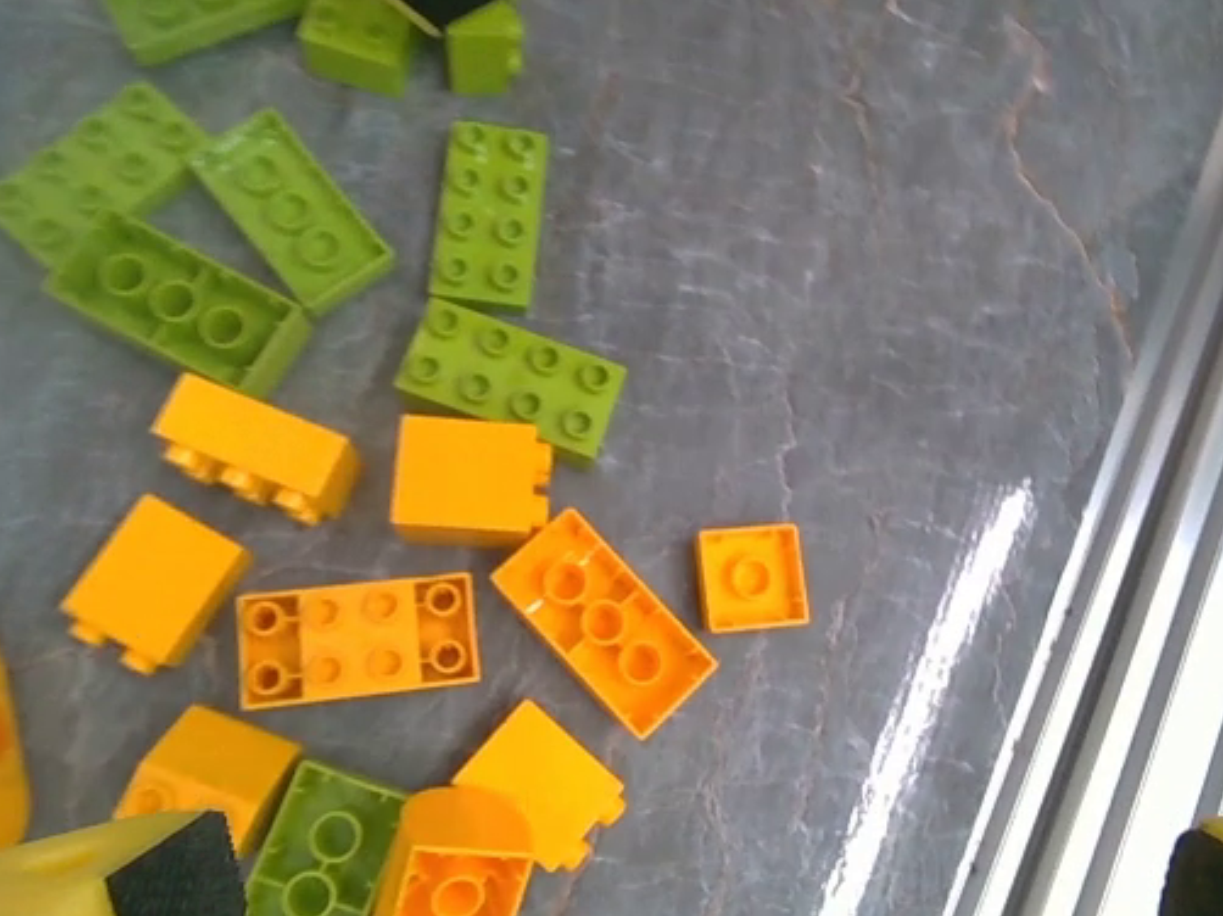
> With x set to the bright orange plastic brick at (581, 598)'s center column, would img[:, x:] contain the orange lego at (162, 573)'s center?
no
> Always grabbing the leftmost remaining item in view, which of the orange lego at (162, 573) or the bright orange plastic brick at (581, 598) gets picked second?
the bright orange plastic brick
